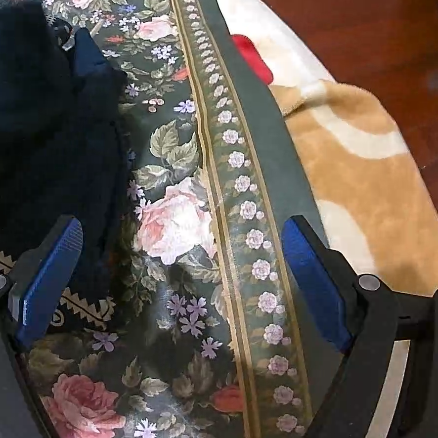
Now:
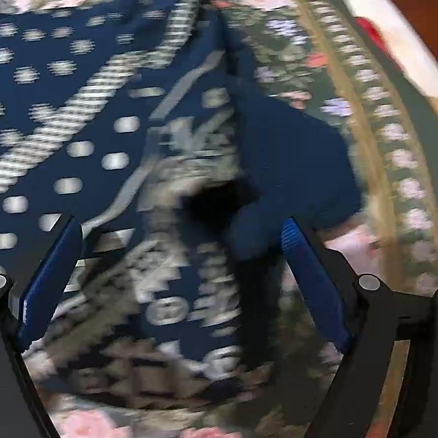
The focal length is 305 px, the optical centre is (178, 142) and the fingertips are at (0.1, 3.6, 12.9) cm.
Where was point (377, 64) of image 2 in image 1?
[224, 67]
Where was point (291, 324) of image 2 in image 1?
[140, 278]
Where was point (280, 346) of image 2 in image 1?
[134, 299]
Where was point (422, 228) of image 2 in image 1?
[247, 191]
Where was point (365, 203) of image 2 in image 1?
[196, 175]
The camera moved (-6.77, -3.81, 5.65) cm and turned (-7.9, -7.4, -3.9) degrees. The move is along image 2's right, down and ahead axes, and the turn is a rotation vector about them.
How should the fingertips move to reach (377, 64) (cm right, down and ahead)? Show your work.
In image 1: (224, 67)
Lens distortion: too large to triangulate
Depth by eye ≈ 18.9 cm
Right of the camera ≈ 14.9 cm
Down from the camera ≈ -5.9 cm
From the fingertips = (right, down, depth) - fingertips = (14.9, -5.9, 18.9) - (0.1, 3.6, 12.9) = (14.8, -9.5, 6.0) cm
Between the fingers? no
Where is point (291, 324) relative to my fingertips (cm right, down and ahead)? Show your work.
In image 1: (140, 278)
Lens distortion: too large to triangulate
Depth by eye ≈ 13.7 cm
Right of the camera ≈ 6.2 cm
Down from the camera ≈ 10.0 cm
From the fingertips = (right, down, depth) - fingertips = (6.2, 10.0, 13.7) - (0.1, 3.6, 12.9) = (6.1, 6.4, 0.8) cm
Between the fingers? no
